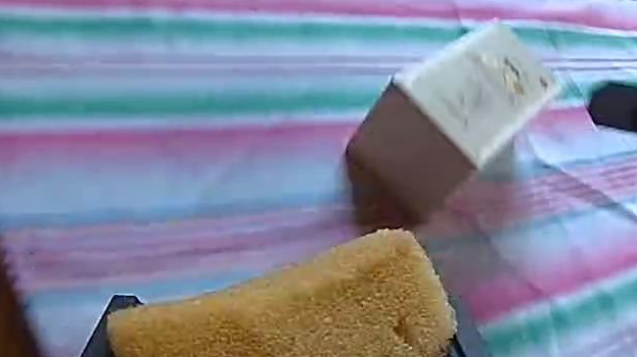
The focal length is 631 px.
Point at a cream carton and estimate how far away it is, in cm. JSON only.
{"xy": [463, 124], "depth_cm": 25.6}
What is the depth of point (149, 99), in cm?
27.0
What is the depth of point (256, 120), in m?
0.284
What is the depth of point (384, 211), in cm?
27.8
